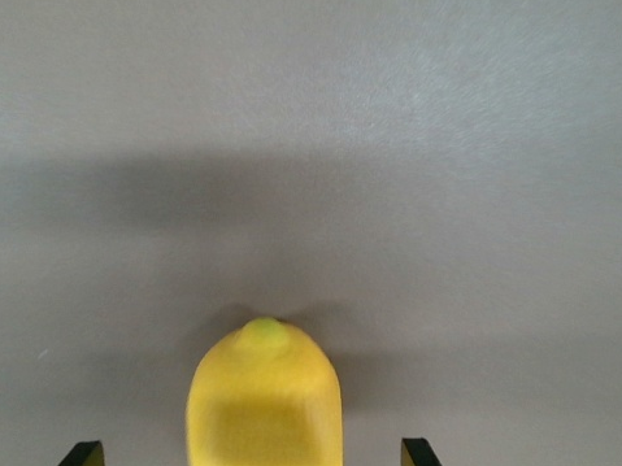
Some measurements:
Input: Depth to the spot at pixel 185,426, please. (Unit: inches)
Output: Approx. 9 in.
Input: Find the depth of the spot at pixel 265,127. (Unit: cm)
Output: Approx. 20 cm.
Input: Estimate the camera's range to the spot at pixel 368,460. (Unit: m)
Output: Approx. 0.23 m.
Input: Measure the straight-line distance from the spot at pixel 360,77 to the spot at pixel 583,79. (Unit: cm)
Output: Approx. 8 cm.
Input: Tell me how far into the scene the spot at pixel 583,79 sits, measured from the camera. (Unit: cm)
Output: Approx. 20 cm.
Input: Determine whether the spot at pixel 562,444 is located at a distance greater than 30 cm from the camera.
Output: Nope.
